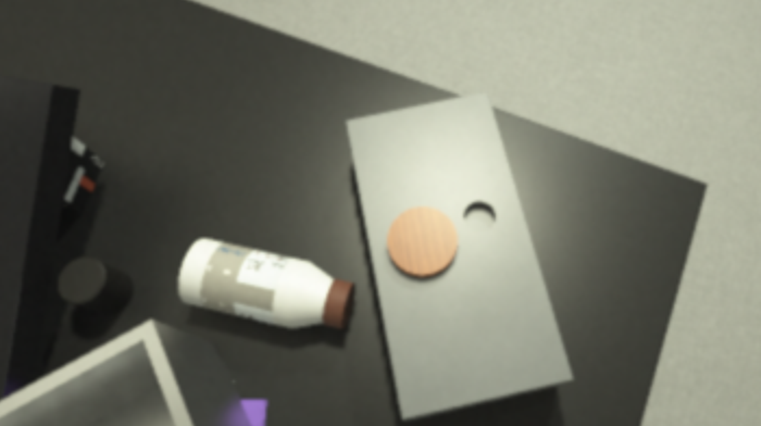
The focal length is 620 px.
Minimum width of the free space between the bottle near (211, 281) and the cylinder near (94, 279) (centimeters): 4.7
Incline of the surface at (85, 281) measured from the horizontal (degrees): 1
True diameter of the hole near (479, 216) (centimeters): 2.0
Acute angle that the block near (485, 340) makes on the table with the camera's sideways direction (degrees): 79
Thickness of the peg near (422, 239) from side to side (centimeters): 4.3
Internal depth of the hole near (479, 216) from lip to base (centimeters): 0.9
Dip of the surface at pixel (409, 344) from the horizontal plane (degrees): 0
